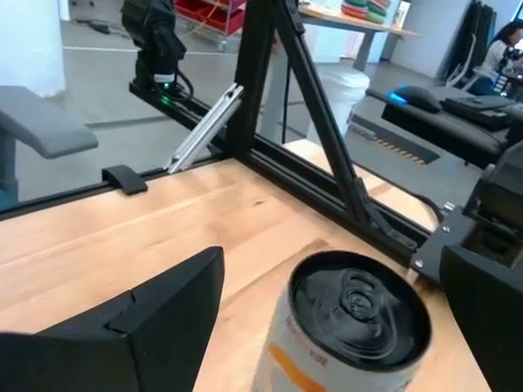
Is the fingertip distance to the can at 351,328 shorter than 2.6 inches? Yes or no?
Yes

